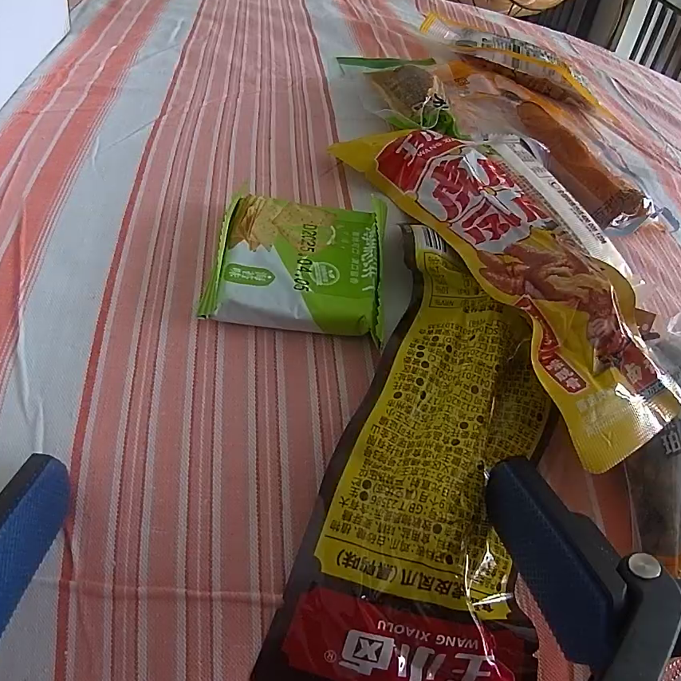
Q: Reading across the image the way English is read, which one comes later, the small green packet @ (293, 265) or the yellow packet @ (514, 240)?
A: The yellow packet
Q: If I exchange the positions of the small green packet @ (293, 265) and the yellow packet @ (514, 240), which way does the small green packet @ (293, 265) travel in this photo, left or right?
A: Right
